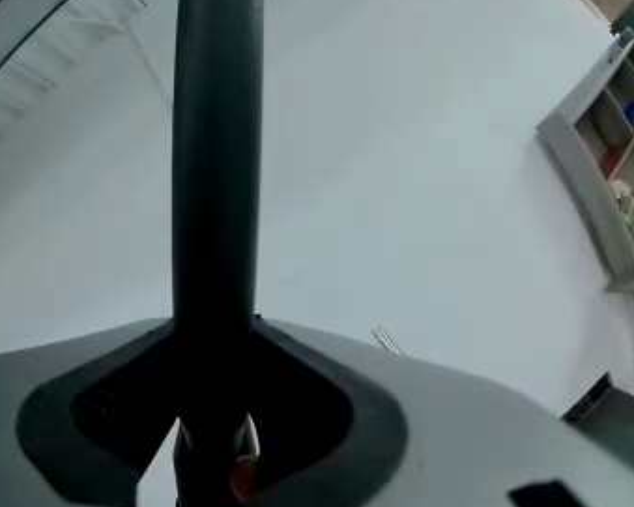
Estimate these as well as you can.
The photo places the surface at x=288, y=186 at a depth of 93.1 cm.
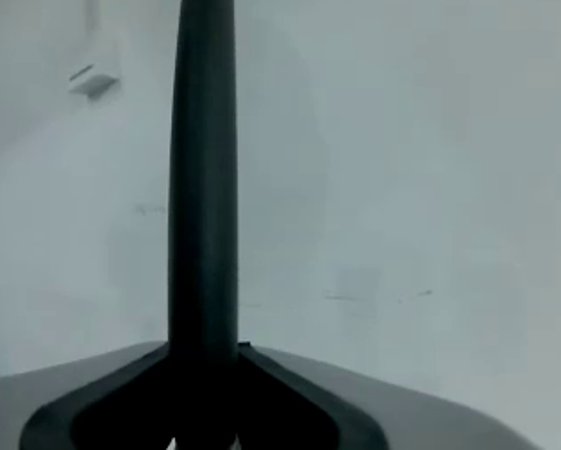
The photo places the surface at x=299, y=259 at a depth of 34.5 cm.
